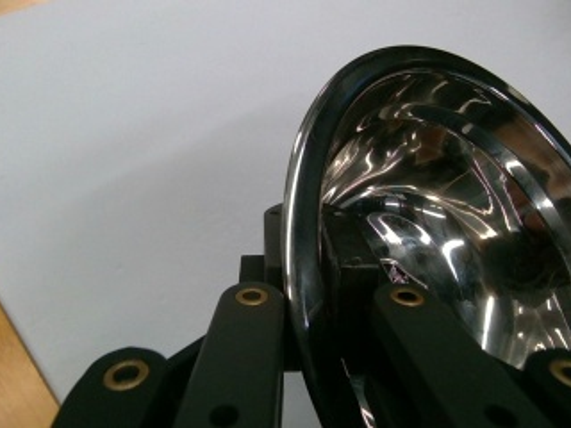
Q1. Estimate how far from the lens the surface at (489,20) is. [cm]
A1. 31 centimeters

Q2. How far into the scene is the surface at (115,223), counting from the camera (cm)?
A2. 19 centimeters

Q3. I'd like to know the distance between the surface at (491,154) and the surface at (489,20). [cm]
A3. 20 centimeters

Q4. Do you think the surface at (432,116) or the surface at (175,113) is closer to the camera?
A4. the surface at (432,116)

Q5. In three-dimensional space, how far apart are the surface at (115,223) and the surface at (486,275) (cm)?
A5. 18 centimeters

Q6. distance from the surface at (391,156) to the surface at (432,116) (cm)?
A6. 2 centimeters

